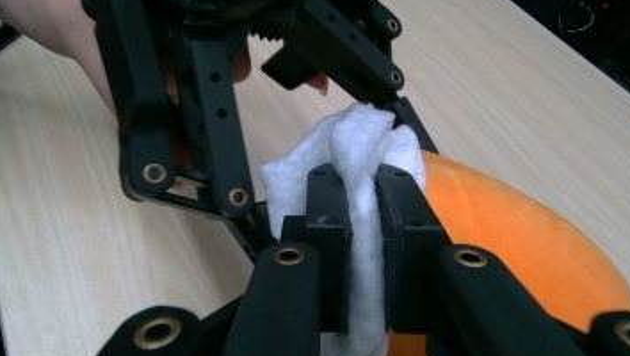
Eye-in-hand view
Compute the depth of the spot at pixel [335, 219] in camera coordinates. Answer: 2.9 in
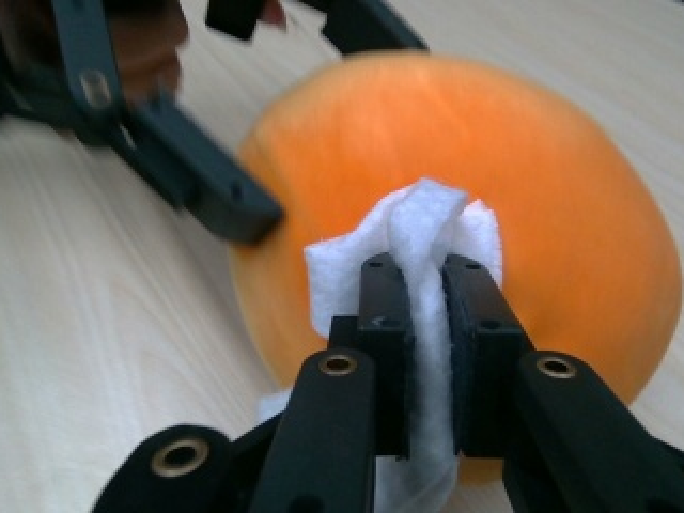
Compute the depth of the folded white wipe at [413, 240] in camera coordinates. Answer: 3.6 in
